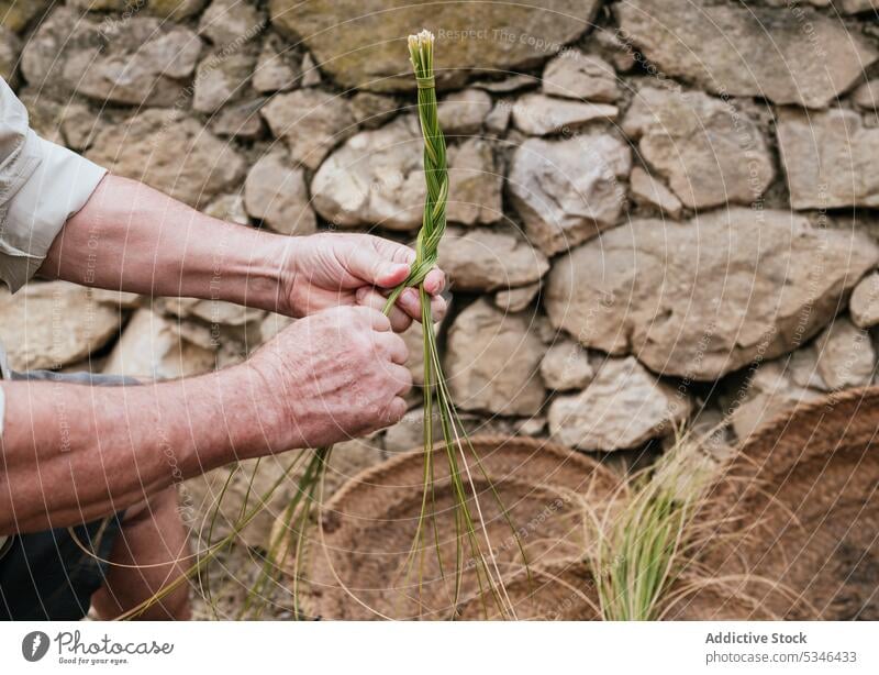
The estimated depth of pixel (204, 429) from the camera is 1.2 m.
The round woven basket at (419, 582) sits 1.7 m from the camera.
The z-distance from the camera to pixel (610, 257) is 1.7 m.
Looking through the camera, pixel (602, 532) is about 1.6 m away.
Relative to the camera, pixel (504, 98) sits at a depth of 1.7 m.
